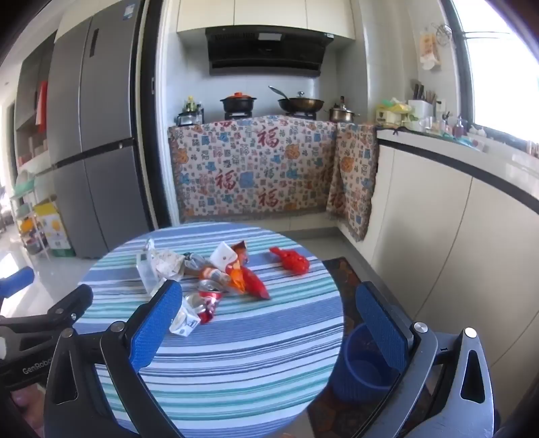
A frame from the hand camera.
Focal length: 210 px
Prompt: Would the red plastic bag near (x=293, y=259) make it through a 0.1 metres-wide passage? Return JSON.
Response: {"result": true}

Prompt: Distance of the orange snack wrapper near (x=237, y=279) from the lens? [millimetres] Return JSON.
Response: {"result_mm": 393}

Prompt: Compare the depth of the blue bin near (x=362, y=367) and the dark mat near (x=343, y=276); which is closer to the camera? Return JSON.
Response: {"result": "blue bin"}

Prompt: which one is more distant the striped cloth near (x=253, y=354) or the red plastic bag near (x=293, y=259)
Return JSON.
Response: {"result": "red plastic bag"}

